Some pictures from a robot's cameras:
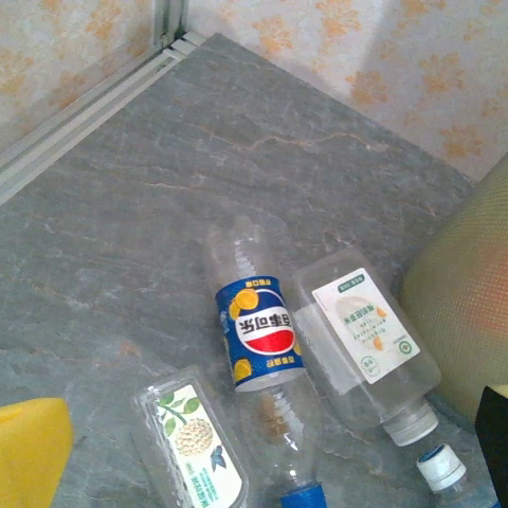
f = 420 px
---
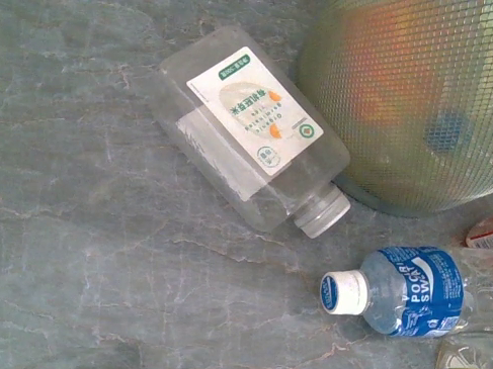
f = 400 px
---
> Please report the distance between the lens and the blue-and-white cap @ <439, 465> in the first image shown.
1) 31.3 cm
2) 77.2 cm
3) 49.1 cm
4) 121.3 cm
1
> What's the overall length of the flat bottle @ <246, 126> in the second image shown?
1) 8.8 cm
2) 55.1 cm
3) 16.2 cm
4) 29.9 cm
3
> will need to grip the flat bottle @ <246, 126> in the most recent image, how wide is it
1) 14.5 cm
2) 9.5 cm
2
